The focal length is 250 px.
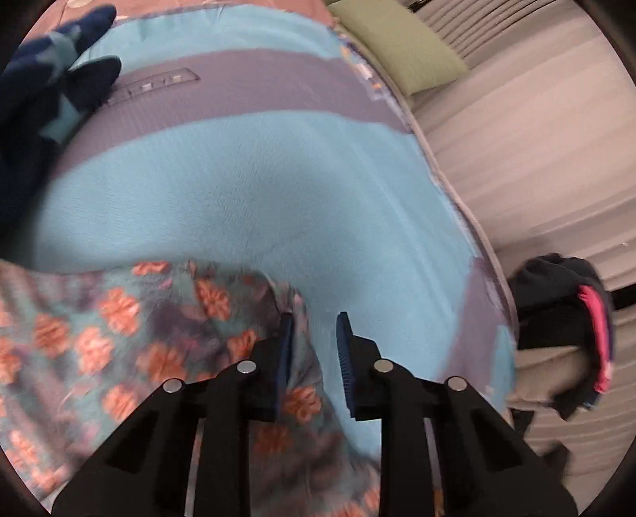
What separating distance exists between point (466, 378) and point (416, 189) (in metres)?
0.224

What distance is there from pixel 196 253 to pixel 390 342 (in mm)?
131

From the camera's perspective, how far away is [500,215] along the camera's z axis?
0.821 metres

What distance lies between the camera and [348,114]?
229mm

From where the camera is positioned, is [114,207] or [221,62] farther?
[221,62]

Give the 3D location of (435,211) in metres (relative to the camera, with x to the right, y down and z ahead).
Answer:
(0.162, -0.063, 0.298)

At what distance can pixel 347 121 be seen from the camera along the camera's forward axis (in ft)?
0.712

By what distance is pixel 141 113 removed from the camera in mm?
112

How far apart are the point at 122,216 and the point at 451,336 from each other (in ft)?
0.882

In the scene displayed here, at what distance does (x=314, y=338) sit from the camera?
12.5 cm

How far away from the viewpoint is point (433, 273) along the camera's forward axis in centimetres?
21.1

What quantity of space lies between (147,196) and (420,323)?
7.93 inches

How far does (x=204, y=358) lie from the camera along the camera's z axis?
8.8cm

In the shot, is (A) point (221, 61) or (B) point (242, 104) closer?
(B) point (242, 104)

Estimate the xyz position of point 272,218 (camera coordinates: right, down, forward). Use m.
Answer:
(-0.023, -0.022, 0.132)

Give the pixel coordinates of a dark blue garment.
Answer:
(43, 107)

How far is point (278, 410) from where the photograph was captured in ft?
0.209

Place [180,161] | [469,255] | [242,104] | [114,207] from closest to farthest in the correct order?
[114,207]
[180,161]
[242,104]
[469,255]
